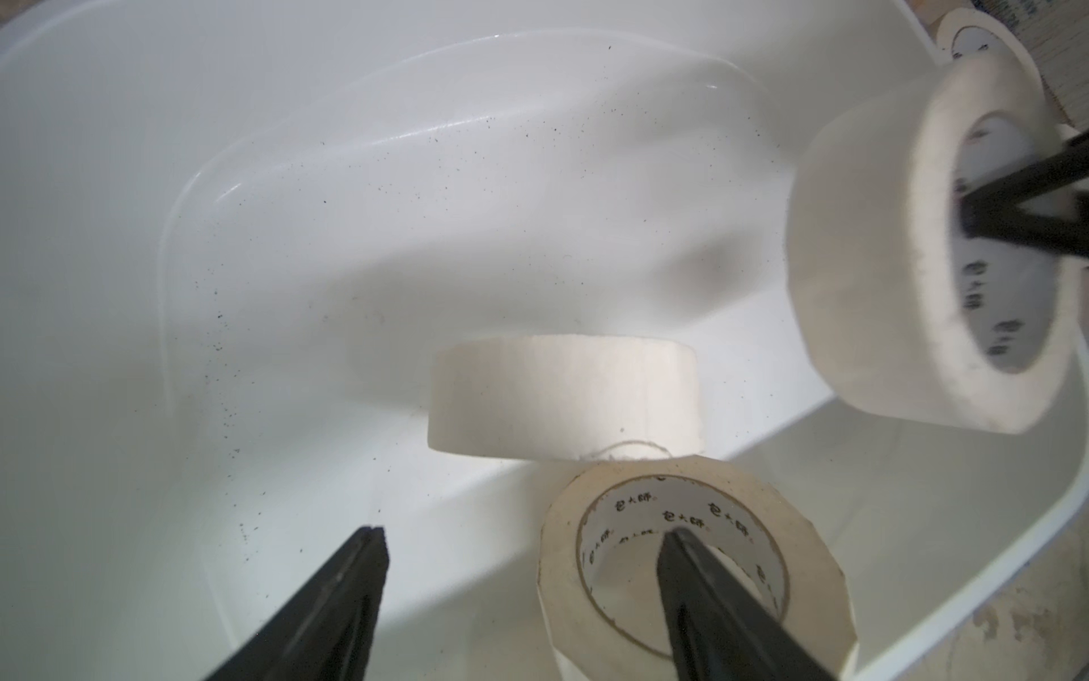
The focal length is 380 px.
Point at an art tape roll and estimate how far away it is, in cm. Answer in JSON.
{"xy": [587, 398], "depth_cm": 11.5}
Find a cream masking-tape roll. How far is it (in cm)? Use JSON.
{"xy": [625, 502], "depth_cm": 19.1}
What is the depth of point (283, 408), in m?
0.194
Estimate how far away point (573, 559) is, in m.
0.160
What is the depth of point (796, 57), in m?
0.255
